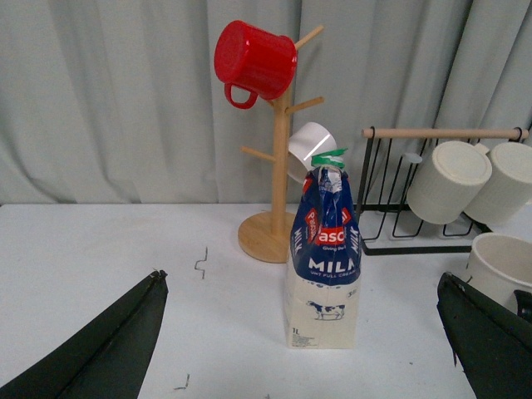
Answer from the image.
[INFO] the small white mug seen at (312,139) sideways distance from gripper: 2.3 inches to the right
[INFO] Up/down to aim the gripper at the cup seen at (255,60) (camera frame): Up
[INFO] distance from fingertips to the wooden stand seen at (264,232): 16.9 inches
[INFO] depth to the green cap seen at (331,158): 11.7 inches
[INFO] the green cap seen at (331,158) left-right offset from the gripper axis: 2.0 inches to the right
